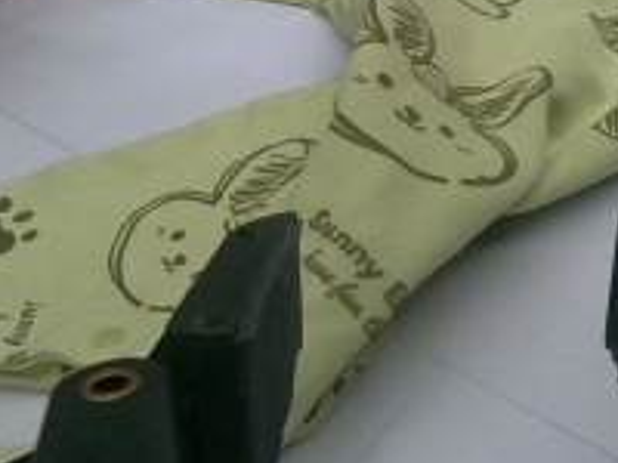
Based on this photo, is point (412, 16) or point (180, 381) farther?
point (412, 16)

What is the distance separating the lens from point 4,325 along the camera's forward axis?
8.77 inches

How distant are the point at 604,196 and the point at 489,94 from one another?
52 millimetres

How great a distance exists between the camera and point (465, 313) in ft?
0.65

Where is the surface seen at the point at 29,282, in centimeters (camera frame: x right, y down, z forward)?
(-9.4, 1.7, 24.3)

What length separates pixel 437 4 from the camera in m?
0.24

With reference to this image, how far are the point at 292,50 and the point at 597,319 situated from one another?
19.3 centimetres

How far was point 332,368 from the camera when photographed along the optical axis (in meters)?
0.17

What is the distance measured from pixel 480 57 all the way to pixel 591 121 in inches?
1.91

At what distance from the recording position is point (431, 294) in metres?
0.21

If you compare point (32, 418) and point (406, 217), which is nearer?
point (406, 217)

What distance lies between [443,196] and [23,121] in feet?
0.72

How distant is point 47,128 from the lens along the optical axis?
0.32m

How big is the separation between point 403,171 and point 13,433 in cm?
13.7

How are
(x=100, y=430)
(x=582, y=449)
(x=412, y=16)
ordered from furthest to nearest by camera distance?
1. (x=412, y=16)
2. (x=582, y=449)
3. (x=100, y=430)

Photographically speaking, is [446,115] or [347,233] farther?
[446,115]

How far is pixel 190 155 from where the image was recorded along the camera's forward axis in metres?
0.28

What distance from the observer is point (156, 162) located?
27.6cm

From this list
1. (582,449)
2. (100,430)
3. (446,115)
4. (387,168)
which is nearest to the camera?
(100,430)

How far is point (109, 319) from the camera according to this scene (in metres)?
0.22

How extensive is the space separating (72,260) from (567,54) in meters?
0.20

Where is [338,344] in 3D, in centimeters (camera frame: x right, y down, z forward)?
(0.8, 2.7, 16.5)

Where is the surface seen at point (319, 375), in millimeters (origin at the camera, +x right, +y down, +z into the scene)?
(3, 35, 165)
